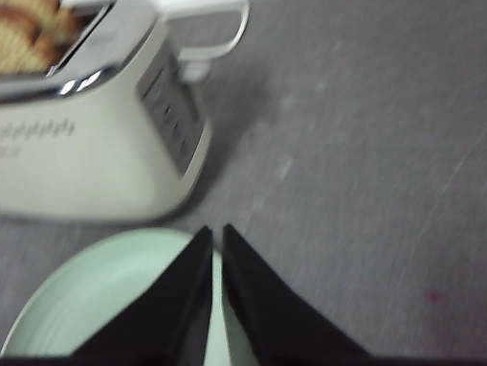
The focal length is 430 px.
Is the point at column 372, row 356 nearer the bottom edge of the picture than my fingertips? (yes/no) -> Yes
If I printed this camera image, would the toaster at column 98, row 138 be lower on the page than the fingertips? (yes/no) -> No
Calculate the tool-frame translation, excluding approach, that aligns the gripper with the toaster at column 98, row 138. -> 90 millimetres left / 50 millimetres down
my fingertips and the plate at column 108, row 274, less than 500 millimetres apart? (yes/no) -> Yes
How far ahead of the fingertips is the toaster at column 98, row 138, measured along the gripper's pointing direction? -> Approximately 204 millimetres
